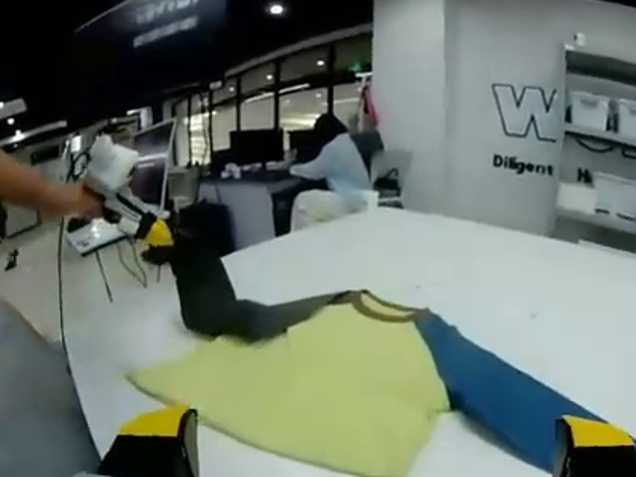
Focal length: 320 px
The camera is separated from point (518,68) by 199.3 centimetres.
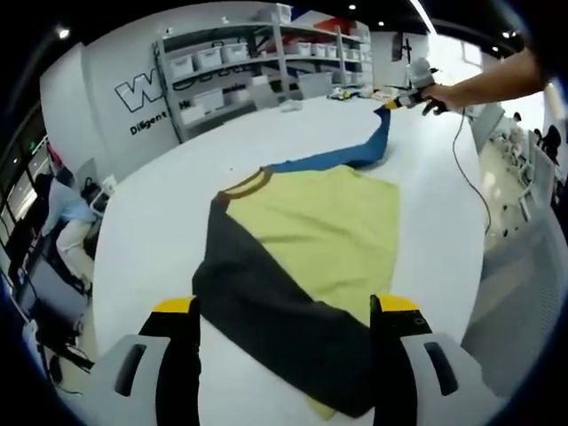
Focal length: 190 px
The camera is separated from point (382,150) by 42.1 centimetres.
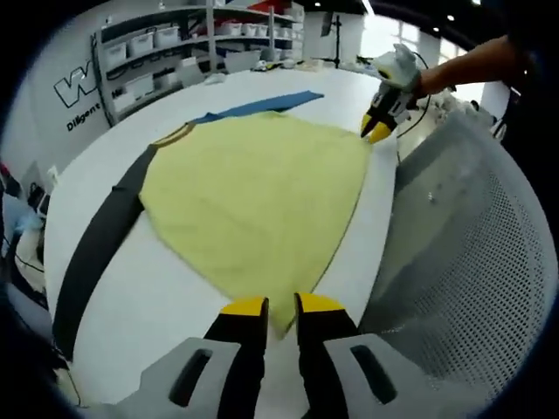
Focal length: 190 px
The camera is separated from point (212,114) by 41.8 centimetres.
